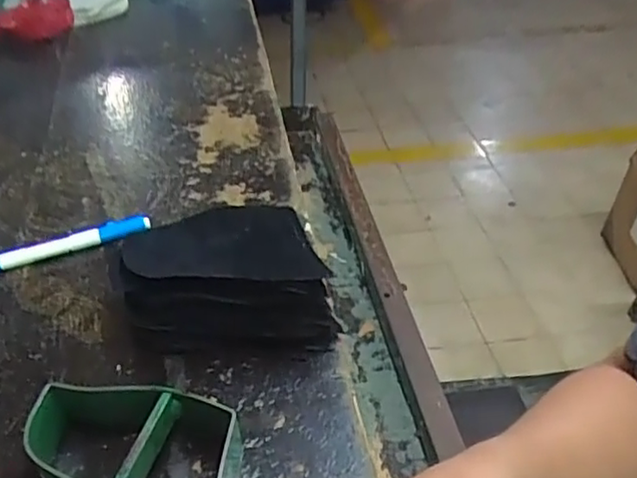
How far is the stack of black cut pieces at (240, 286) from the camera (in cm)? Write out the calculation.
Edges: (114, 274), (330, 274)
Real span ≈ 11.2 cm
Span in pixels = 330 − 114 = 216 px
Focal length ≈ 650 px
Distance from the camera = focal length × real span / span in pixels = 650 × 11.2 / 216 = 33.7 cm
